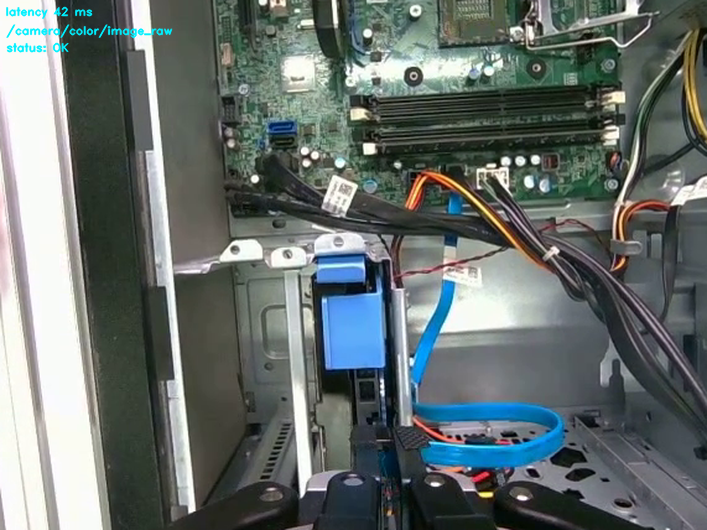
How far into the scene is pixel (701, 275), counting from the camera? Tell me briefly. Estimated at 23cm.
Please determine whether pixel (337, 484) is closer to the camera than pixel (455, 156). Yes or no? Yes.
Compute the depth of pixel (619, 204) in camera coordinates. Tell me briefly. 29cm from the camera.
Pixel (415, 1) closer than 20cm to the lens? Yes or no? No.
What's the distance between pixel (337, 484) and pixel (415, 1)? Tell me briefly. About 28cm, straight-line.
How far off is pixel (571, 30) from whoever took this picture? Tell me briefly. Looks like 28cm.
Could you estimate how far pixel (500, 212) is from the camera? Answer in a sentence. The camera is 27cm from pixel (500, 212).
